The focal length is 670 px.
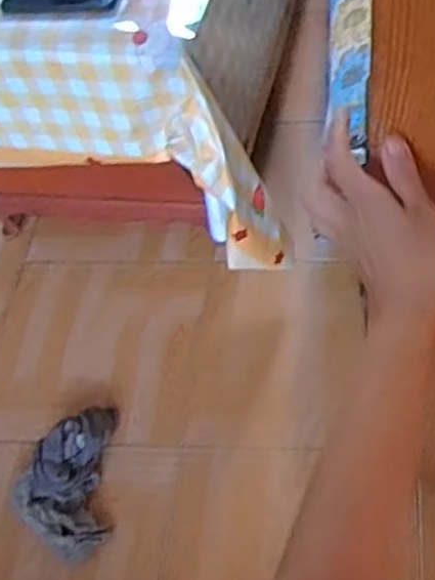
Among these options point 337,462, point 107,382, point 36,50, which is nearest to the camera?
point 337,462

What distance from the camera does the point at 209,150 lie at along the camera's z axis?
37.94 inches

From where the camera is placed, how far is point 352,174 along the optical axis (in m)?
0.49

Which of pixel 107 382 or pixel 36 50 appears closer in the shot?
pixel 36 50

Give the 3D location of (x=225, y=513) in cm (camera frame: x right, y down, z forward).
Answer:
(1.4, 37.0, 107.7)

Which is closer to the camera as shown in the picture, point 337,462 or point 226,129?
point 337,462

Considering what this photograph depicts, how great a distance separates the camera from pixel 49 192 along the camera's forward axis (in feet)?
4.57

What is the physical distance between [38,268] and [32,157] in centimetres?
31.8

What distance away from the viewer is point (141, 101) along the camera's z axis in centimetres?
96.6

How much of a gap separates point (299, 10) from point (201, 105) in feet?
2.28

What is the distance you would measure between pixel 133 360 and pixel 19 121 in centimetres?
43.5

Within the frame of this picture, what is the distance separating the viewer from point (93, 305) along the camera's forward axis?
4.471 ft

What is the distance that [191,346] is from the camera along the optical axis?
1.26 m

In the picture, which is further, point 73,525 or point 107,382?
point 107,382

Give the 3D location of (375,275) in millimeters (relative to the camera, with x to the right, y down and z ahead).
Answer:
(113, -10, 471)

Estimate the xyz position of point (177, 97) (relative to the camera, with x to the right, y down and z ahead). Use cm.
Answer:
(-4.9, -25.6, 96.3)

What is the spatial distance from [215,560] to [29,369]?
507 mm

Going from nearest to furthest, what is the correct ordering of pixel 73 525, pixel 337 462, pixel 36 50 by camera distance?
pixel 337 462 < pixel 36 50 < pixel 73 525

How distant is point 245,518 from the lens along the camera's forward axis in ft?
3.56

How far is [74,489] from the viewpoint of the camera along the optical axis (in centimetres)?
108.6

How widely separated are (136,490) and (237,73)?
2.294 ft

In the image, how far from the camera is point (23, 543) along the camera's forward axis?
1.09 m

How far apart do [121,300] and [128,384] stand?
20.5 cm
